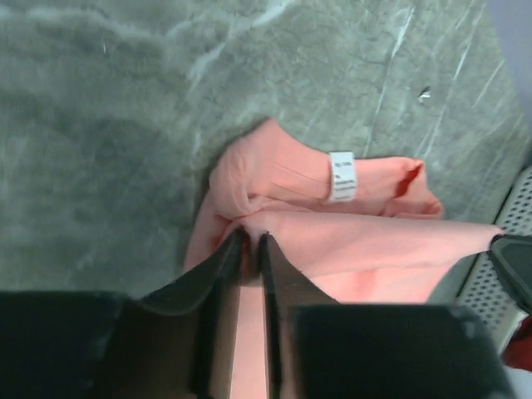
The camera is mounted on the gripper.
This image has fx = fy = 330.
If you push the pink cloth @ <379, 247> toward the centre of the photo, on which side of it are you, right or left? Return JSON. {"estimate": "right"}
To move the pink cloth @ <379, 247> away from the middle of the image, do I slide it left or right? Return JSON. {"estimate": "right"}
